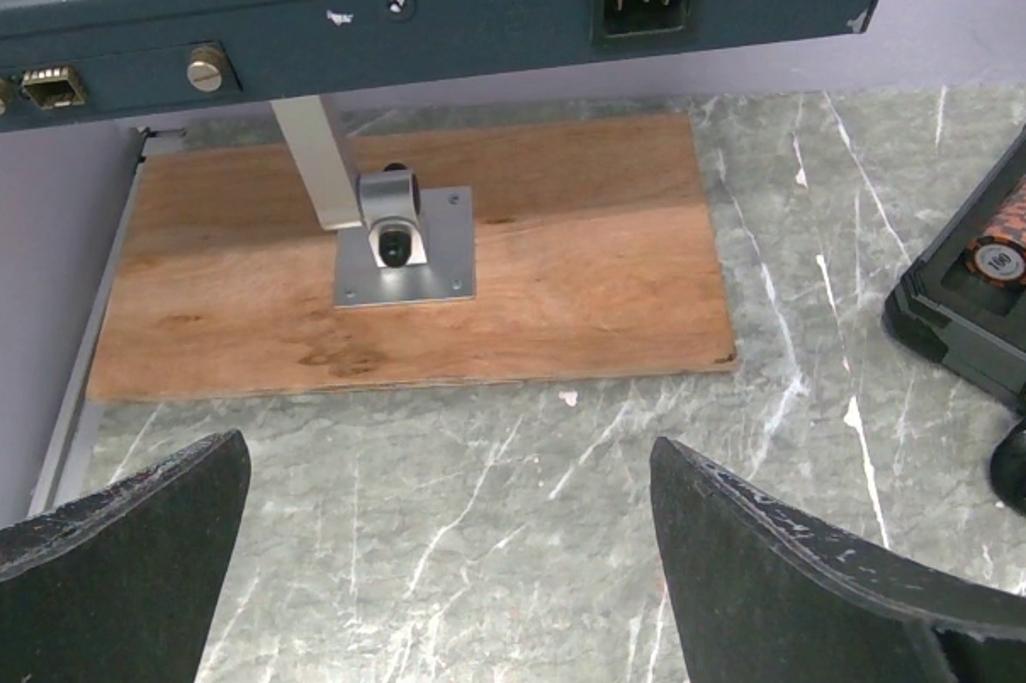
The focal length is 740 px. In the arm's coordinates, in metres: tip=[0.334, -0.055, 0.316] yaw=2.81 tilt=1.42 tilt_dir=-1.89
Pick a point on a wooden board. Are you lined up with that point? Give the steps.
Wooden board: pixel (600, 303)
Where the gripper would land, going straight down: (500, 671)
Offset right in the picture ≈ 0.071 m
Offset up in the picture ≈ 0.231 m
Picture right, in the arm's axes = (cos(yaw), sin(yaw)) = (cos(2.81), sin(2.81)) = (-0.946, 0.326)
Picture up, in the arm's axes = (-sin(yaw), cos(yaw)) = (-0.326, -0.946)
Move = offset right × picture right + offset up × picture up = 0.071 × (-0.946, 0.326) + 0.231 × (-0.326, -0.946) = (-0.142, -0.195) m
Target = tip + move = (0.334, -0.055) + (-0.142, -0.195) = (0.192, -0.250) m
Distance to move = √((-0.142)² + (-0.195)²) = 0.241 m
Lined up (within 0.02 m)? 0.241 ≥ 0.02, so no
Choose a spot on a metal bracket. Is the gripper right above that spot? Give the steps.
Metal bracket: pixel (400, 225)
Where the gripper would land, going straight down: (500, 671)
Offset right in the picture ≈ -0.061 m
Offset up in the picture ≈ 0.263 m
Picture right, in the arm's axes = (cos(yaw), sin(yaw)) = (cos(2.81), sin(2.81)) = (-0.946, 0.326)
Picture up, in the arm's axes = (-sin(yaw), cos(yaw)) = (-0.326, -0.946)
Move = offset right × picture right + offset up × picture up = -0.061 × (-0.946, 0.326) + 0.263 × (-0.326, -0.946) = (-0.028, -0.269) m
Target = tip + move = (0.334, -0.055) + (-0.028, -0.269) = (0.306, -0.324) m
Distance to move = √((-0.028)² + (-0.269)²) = 0.270 m
Lined up (within 0.02 m)? 0.270 ≥ 0.02, so no
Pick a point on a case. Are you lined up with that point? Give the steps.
Case: pixel (955, 318)
Where the gripper would land, going straight down: (500, 671)
Offset right in the picture ≈ 0.272 m
Offset up in the picture ≈ 0.184 m
Picture right, in the arm's axes = (cos(yaw), sin(yaw)) = (cos(2.81), sin(2.81)) = (-0.946, 0.326)
Picture up, in the arm's axes = (-sin(yaw), cos(yaw)) = (-0.326, -0.946)
Move = offset right × picture right + offset up × picture up = 0.272 × (-0.946, 0.326) + 0.184 × (-0.326, -0.946) = (-0.317, -0.085) m
Target = tip + move = (0.334, -0.055) + (-0.317, -0.085) = (0.017, -0.140) m
Distance to move = √((-0.317)² + (-0.085)²) = 0.328 m
Lined up (within 0.02 m)? 0.328 ≥ 0.02, so no
